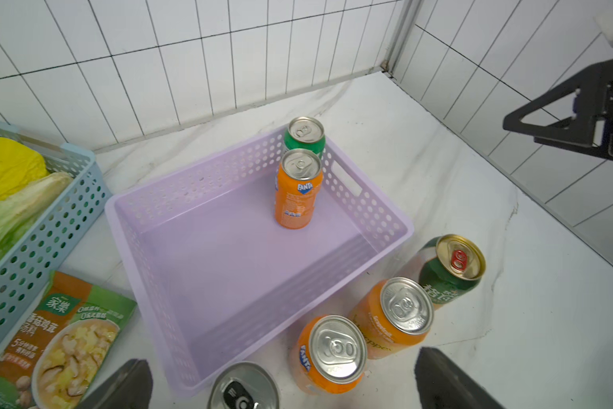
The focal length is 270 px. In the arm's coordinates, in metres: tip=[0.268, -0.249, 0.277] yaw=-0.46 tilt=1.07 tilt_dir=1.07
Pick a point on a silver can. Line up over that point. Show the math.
Silver can: pixel (243, 401)
Where the gripper would land: (255, 389)
Offset right in the picture ≈ -0.008 m
Offset up in the picture ≈ -0.006 m
Picture right, in the arm's axes = (cos(yaw), sin(yaw)) = (cos(-0.46), sin(-0.46)) = (0.896, -0.444)
Picture up, in the arm's axes = (-sin(yaw), cos(yaw)) = (0.444, 0.896)
Move = offset right × picture right + offset up × picture up = -0.008 × (0.896, -0.444) + (-0.006) × (0.444, 0.896) = (-0.010, -0.002) m
New position = tip + move = (0.268, -0.249) + (-0.010, -0.002) = (0.258, -0.251) m
Length of the move = √((-0.010)² + (-0.002)²) = 0.010 m
Lined up before the move (within 0.02 m)? 0.010 < 0.02, so yes
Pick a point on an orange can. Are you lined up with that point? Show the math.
Orange can: pixel (298, 191)
Where the gripper would land: (255, 389)
Offset right in the picture ≈ 0.054 m
Offset up in the picture ≈ 0.213 m
Picture right, in the arm's axes = (cos(yaw), sin(yaw)) = (cos(-0.46), sin(-0.46)) = (0.896, -0.444)
Picture up, in the arm's axes = (-sin(yaw), cos(yaw)) = (0.444, 0.896)
Move = offset right × picture right + offset up × picture up = 0.054 × (0.896, -0.444) + 0.213 × (0.444, 0.896) = (0.143, 0.167) m
New position = tip + move = (0.268, -0.249) + (0.143, 0.167) = (0.411, -0.082) m
Length of the move = √(0.143² + 0.167²) = 0.220 m
Lined up (within 0.02 m)? 0.220 ≥ 0.02, so no
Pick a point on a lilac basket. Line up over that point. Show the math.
Lilac basket: pixel (368, 208)
Where the gripper would land: (255, 389)
Offset right in the picture ≈ 0.167 m
Offset up in the picture ≈ 0.222 m
Picture right, in the arm's axes = (cos(yaw), sin(yaw)) = (cos(-0.46), sin(-0.46)) = (0.896, -0.444)
Picture up, in the arm's axes = (-sin(yaw), cos(yaw)) = (0.444, 0.896)
Move = offset right × picture right + offset up × picture up = 0.167 × (0.896, -0.444) + 0.222 × (0.444, 0.896) = (0.248, 0.125) m
New position = tip + move = (0.268, -0.249) + (0.248, 0.125) = (0.516, -0.124) m
Length of the move = √(0.248² + 0.125²) = 0.278 m
Lined up before the move (within 0.02 m)? 0.278 ≥ 0.02, so no
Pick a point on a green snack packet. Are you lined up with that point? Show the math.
Green snack packet: pixel (60, 343)
Where the gripper would land: (255, 389)
Offset right in the picture ≈ -0.233 m
Offset up in the picture ≈ 0.051 m
Picture right, in the arm's axes = (cos(yaw), sin(yaw)) = (cos(-0.46), sin(-0.46)) = (0.896, -0.444)
Picture up, in the arm's axes = (-sin(yaw), cos(yaw)) = (0.444, 0.896)
Move = offset right × picture right + offset up × picture up = -0.233 × (0.896, -0.444) + 0.051 × (0.444, 0.896) = (-0.186, 0.149) m
New position = tip + move = (0.268, -0.249) + (-0.186, 0.149) = (0.082, -0.100) m
Length of the move = √((-0.186)² + 0.149²) = 0.238 m
Lined up (within 0.02 m)? 0.238 ≥ 0.02, so no
